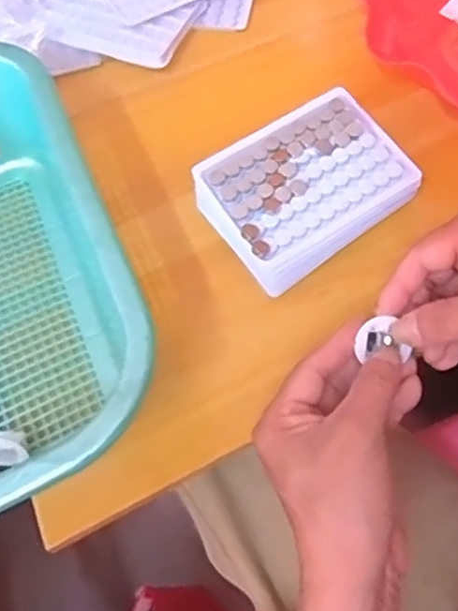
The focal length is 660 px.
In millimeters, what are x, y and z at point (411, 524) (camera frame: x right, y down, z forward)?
(124, 144, 463)

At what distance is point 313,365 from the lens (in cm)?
38.2

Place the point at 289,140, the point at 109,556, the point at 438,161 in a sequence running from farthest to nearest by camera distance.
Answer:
the point at 109,556
the point at 438,161
the point at 289,140

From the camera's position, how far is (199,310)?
18.42 inches

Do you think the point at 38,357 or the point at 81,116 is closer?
the point at 38,357

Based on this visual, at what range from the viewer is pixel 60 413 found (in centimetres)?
44.7

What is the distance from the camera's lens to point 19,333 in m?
0.472

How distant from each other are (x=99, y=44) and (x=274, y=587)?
1.388 feet

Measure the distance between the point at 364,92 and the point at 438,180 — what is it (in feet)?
0.322

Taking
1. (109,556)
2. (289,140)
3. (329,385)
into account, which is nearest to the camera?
(329,385)

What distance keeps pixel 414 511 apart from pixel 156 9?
1.457 ft

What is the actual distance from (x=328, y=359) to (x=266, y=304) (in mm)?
87

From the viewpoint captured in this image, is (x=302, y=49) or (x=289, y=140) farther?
(x=302, y=49)

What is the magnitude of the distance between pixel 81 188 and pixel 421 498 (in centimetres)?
31.0

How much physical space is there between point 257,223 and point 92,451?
179 mm

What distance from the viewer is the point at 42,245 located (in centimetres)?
49.7

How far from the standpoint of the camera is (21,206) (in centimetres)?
51.3

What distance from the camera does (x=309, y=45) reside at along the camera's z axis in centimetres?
54.2

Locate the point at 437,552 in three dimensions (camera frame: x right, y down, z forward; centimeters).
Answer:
(14.0, 16.1, 45.7)

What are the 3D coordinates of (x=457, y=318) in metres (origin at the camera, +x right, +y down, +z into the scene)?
(0.121, 0.006, 0.344)

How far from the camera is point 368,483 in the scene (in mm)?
341

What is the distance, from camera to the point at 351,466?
1.124 feet

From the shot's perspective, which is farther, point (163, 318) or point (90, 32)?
point (90, 32)
